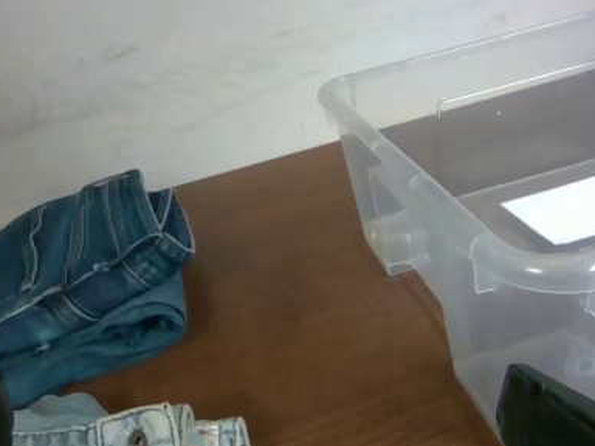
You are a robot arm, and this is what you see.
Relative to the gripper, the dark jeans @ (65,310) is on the left.
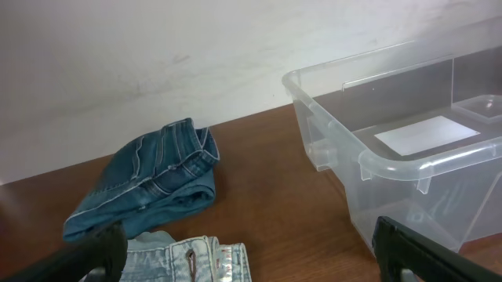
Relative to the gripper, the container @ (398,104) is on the right.
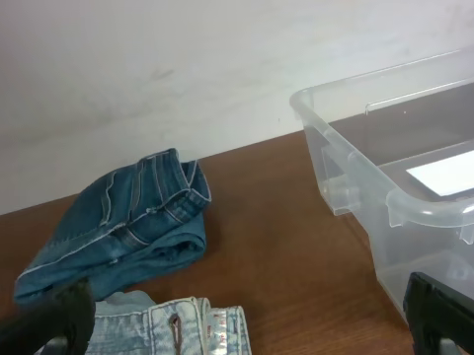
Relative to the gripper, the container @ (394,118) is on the right.
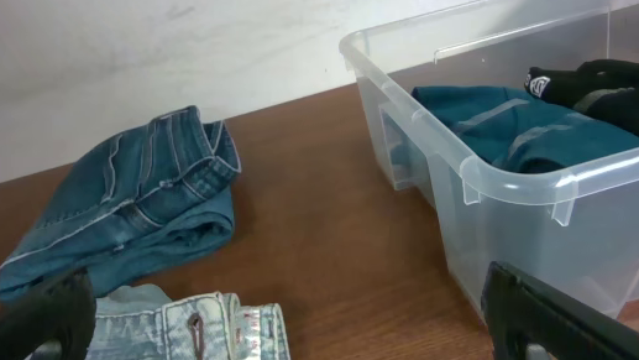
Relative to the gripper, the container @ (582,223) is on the right.
